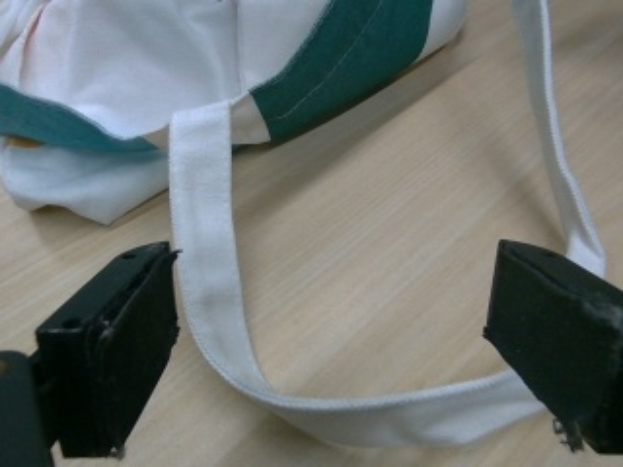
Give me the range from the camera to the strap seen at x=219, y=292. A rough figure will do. around 16 cm
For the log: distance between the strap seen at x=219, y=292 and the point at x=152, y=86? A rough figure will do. around 12 cm
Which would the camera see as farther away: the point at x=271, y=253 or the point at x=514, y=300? the point at x=271, y=253
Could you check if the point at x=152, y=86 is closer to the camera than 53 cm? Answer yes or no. yes
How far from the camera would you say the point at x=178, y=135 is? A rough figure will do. around 16 cm
